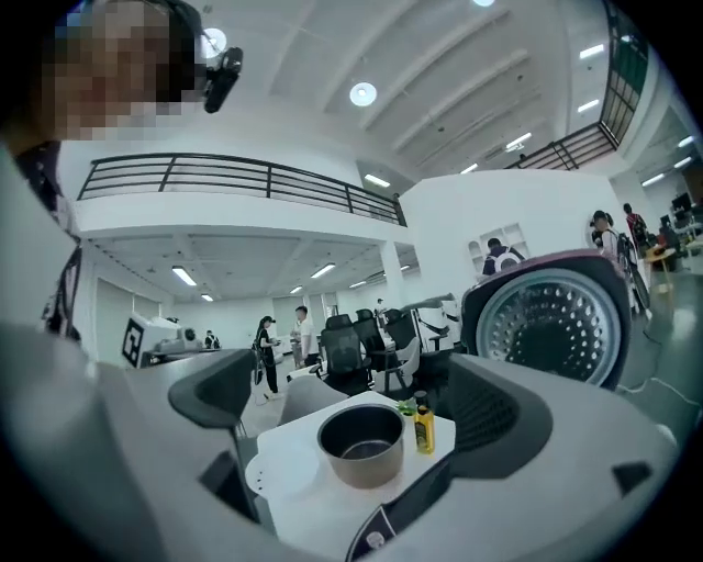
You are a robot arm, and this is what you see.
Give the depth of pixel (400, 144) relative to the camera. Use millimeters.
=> Looks like 4681 millimeters.
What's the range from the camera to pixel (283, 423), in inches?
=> The depth is 29.8 inches.
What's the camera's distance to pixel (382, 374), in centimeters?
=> Approximately 161.5 centimeters.
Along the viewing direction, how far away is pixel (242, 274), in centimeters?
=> 396.1 centimeters.
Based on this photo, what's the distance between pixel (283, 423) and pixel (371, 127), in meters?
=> Roughly 6.755 meters in a straight line.
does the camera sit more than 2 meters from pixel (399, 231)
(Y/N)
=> Y.
